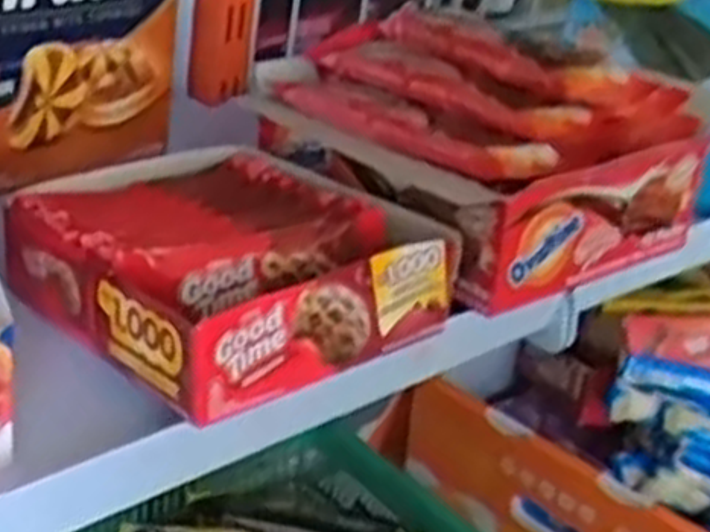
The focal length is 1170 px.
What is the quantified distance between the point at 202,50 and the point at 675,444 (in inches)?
17.91

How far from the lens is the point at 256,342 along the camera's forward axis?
1.399ft

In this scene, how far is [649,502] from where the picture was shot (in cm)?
86.1

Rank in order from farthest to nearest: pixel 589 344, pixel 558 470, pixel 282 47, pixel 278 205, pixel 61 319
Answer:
1. pixel 589 344
2. pixel 558 470
3. pixel 282 47
4. pixel 278 205
5. pixel 61 319

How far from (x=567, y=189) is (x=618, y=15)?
0.638ft

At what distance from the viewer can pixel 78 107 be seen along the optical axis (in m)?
0.595

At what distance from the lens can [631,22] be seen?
0.670m

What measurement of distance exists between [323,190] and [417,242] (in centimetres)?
6.1

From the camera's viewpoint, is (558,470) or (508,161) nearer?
(508,161)

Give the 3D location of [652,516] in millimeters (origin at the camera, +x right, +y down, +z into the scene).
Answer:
(213, 180, 856)

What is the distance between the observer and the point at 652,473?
0.876 metres

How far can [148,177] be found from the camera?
0.540m

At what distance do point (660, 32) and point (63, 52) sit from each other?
0.328 metres

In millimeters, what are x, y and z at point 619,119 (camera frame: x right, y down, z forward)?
(119, -66, 541)

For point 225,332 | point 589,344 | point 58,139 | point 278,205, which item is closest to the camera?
point 225,332

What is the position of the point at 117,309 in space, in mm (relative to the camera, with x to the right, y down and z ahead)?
(-90, 16, 438)

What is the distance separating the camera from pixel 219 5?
730 millimetres

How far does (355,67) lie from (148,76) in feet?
0.373

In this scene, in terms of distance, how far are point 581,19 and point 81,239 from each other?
348mm

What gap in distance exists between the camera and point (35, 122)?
57.9cm

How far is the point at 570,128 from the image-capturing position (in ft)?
1.801

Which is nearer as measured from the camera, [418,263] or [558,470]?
[418,263]

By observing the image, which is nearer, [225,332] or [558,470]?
[225,332]
